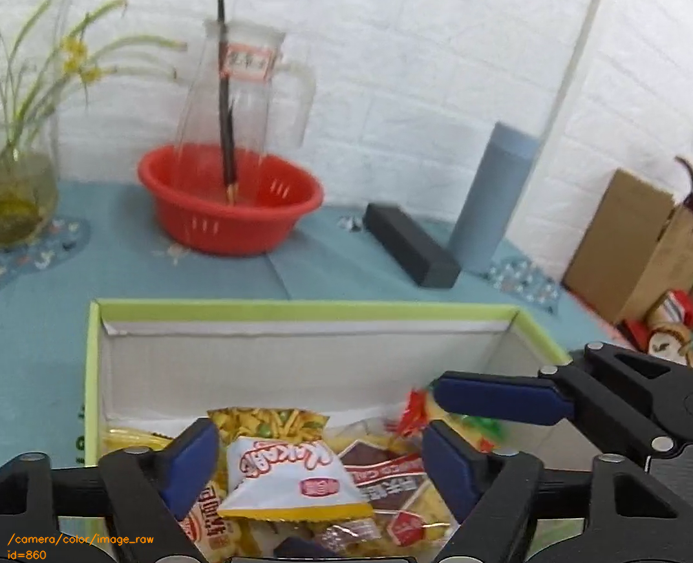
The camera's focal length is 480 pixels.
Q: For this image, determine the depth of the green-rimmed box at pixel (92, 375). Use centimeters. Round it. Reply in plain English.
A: The green-rimmed box at pixel (92, 375) sits 17 centimetres from the camera.
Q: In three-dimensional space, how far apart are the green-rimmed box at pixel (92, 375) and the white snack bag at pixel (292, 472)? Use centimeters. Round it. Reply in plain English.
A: Taking depth into account, the green-rimmed box at pixel (92, 375) and the white snack bag at pixel (292, 472) are 10 centimetres apart.
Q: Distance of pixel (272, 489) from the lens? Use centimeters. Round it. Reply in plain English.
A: From where the picture was taken, pixel (272, 489) is about 20 centimetres away.
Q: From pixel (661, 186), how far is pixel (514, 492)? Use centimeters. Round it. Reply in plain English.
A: Taking depth into account, pixel (661, 186) and pixel (514, 492) are 104 centimetres apart.
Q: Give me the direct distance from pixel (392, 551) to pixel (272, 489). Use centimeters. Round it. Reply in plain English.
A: The distance separating pixel (392, 551) and pixel (272, 489) is roughly 7 centimetres.
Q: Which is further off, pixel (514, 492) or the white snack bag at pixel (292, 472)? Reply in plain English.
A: Between pixel (514, 492) and the white snack bag at pixel (292, 472), the one lying at greater depth is the white snack bag at pixel (292, 472).
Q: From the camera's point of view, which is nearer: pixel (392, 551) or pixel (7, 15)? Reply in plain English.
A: Out of pixel (392, 551) and pixel (7, 15), closest to the camera is pixel (392, 551).
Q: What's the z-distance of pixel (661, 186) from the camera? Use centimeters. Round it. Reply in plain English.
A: The depth of pixel (661, 186) is 86 centimetres.
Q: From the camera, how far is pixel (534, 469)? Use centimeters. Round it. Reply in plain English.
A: From the viewpoint of this photo, pixel (534, 469) is 9 centimetres away.
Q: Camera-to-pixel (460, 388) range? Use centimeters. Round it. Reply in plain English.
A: Pixel (460, 388) sits 19 centimetres from the camera.
